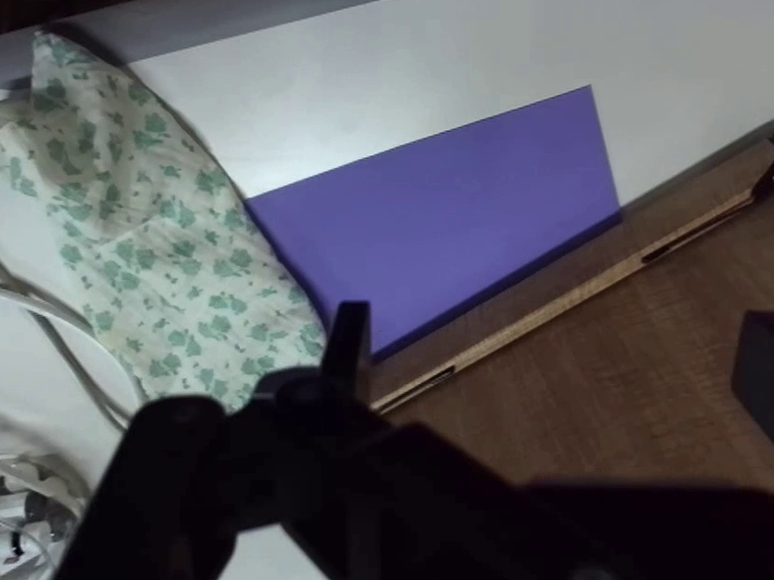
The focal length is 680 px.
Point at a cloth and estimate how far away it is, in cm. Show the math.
Position in the image: (196, 304)
Edges: (69, 269), (221, 169)
Size in the image = sqrt((221 - 69)^2 + (269 - 169)^2) = 182 px
Physical size ≈ 13.5 cm
Distance from the camera = focal length * physical size / size in the image = 680 * 13.5 / 182 = 50.4 cm
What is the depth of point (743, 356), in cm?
15.8
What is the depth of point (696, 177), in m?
0.503
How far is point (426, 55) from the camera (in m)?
0.455
